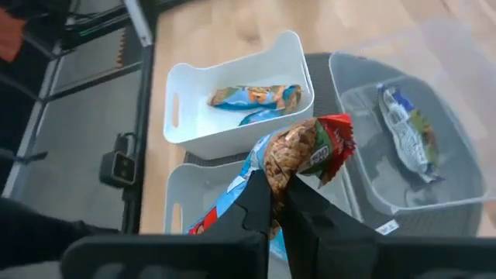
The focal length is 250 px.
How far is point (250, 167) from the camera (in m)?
0.109
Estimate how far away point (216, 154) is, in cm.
36.7
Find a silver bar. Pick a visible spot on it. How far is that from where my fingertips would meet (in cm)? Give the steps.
Where the fingertips would meet: pixel (271, 180), depth ≈ 10.9 cm
Silver bar: pixel (407, 127), depth ≈ 29.3 cm
Forward = object depth - fingertip depth = 29.3 - 10.9 = 18.4 cm
Right of the fingertips ≈ 17.9 cm
Down from the fingertips ≈ -3.1 cm
Distance = sqrt(forward^2 + right^2 + down^2) = sqrt(18.4^2 + 17.9^2 + (-3.1)^2) = 25.9 cm
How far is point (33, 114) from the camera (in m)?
2.344
